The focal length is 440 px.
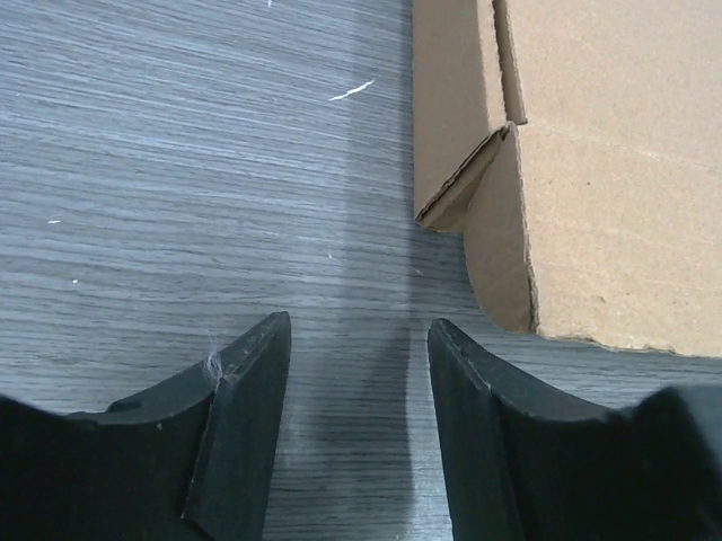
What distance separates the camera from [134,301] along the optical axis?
0.467 ft

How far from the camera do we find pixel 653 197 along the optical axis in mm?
128

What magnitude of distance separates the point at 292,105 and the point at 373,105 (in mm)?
37

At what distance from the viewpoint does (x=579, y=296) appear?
0.109 meters

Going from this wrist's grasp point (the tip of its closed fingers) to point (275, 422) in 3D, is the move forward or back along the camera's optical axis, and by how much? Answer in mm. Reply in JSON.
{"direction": "back", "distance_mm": 22}

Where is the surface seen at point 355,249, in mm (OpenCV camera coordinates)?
(-2, -9, 171)

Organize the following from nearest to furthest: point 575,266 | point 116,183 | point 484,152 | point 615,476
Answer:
1. point 615,476
2. point 575,266
3. point 484,152
4. point 116,183

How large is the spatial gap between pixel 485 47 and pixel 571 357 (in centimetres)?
12.5

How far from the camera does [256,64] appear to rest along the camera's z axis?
0.186 metres

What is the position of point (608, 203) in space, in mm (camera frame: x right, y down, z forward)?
(69, -19, 122)

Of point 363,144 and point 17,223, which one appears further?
point 363,144

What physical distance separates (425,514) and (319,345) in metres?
0.066

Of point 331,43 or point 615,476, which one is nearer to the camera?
point 615,476

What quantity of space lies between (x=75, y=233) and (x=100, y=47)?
0.256 feet

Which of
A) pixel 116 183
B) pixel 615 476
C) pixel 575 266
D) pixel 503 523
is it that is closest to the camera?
pixel 615 476

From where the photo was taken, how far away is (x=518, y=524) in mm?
71

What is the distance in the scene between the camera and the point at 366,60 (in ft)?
0.671

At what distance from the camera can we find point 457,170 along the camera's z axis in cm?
14.4

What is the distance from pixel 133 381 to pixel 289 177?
3.56 inches

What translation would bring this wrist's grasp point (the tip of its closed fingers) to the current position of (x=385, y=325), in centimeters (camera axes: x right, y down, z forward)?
(1.1, 0.2, 1.5)

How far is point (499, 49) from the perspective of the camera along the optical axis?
13.7 centimetres

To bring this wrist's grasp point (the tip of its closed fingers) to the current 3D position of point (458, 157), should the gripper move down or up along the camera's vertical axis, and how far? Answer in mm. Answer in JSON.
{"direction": "up", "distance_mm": 54}

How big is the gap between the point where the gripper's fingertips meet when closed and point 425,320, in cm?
3.4

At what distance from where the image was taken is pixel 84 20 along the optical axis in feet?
0.558

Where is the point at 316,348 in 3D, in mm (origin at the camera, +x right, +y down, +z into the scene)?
(-16, 26, 154)

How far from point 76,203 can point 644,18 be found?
0.212 meters

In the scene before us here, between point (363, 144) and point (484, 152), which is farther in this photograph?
point (363, 144)
